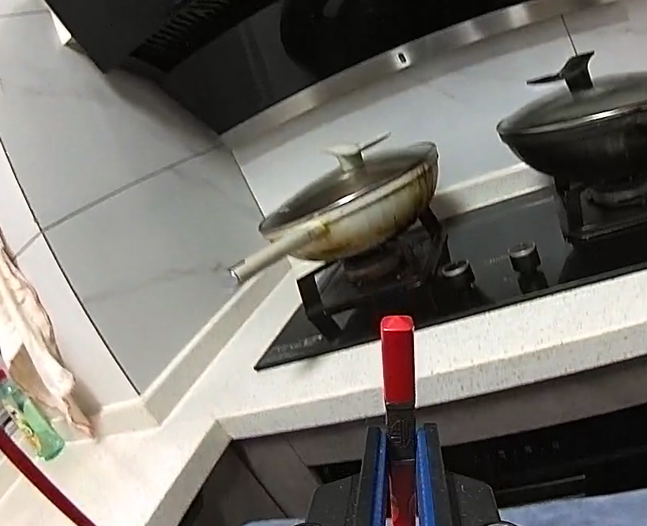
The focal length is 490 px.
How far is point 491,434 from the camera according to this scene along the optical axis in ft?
1.737

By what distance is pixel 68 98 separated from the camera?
0.753 m

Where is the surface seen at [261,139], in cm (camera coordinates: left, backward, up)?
(15.0, -111.8, 28.8)

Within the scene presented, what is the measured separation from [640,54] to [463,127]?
1.335ft

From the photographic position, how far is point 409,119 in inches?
38.92

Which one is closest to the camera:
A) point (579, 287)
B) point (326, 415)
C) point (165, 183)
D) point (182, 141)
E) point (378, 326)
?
point (579, 287)

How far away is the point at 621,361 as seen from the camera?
436 mm

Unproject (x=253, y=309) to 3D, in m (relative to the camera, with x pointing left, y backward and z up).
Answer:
(0.149, -1.027, -0.096)

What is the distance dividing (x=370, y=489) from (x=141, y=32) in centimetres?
86.9

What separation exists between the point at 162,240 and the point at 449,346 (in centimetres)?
57.4

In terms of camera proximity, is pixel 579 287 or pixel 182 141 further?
pixel 182 141

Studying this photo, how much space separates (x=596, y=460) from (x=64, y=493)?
81.4cm

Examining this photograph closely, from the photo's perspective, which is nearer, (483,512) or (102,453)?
(483,512)

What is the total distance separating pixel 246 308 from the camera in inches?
39.64

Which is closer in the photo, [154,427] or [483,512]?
[483,512]

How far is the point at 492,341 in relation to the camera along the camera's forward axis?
50.9 cm

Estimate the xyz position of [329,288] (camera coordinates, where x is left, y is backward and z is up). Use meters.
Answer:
(-0.010, -0.859, -0.044)

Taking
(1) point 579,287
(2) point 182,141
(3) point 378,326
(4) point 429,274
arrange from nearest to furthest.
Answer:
1. (1) point 579,287
2. (3) point 378,326
3. (4) point 429,274
4. (2) point 182,141

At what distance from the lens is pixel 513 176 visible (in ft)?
3.063

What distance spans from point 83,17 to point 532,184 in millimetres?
921

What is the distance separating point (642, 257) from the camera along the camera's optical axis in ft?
1.639

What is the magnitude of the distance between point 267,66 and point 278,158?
0.256 meters

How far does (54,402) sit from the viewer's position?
0.781 metres
